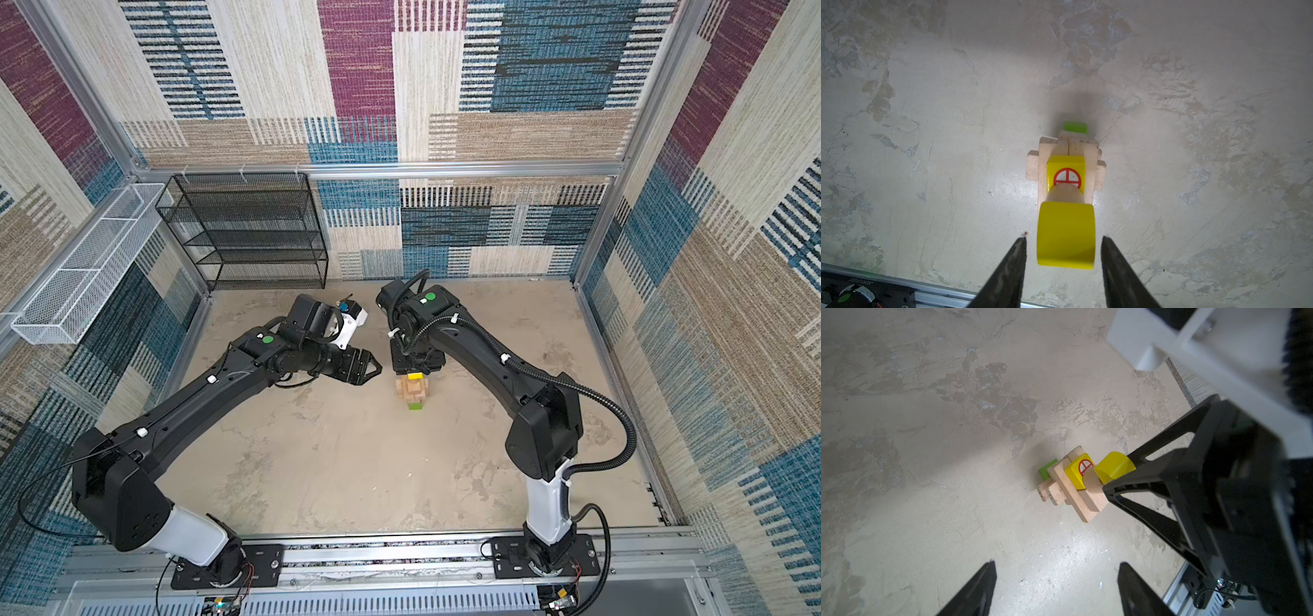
fingertips to the red-marked yellow cube seen at column 1066, row 173 - 48 millimeters
horizontal and vertical gripper correction for the yellow cylinder seen at column 1066, row 234 - Right by 2 millimeters / up by 13 millimeters
